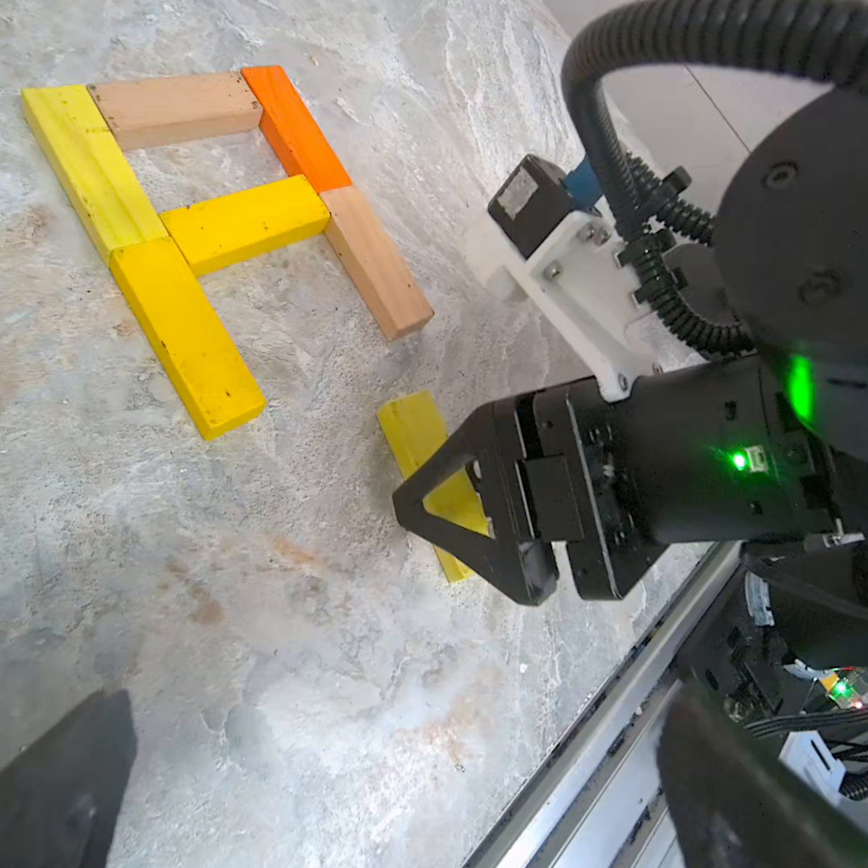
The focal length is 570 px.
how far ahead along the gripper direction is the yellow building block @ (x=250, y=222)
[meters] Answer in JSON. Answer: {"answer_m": 0.237}
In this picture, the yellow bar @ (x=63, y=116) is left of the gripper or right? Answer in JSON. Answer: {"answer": "left"}
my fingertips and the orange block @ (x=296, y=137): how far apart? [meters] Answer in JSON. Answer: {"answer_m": 0.310}
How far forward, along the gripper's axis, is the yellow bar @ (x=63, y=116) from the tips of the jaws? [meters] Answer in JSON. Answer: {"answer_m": 0.234}
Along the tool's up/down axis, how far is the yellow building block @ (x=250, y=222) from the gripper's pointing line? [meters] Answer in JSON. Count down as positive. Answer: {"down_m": -0.024}
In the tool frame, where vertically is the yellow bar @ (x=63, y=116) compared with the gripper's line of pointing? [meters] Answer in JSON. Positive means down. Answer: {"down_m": -0.072}
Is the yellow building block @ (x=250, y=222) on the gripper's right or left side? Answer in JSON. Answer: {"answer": "left"}
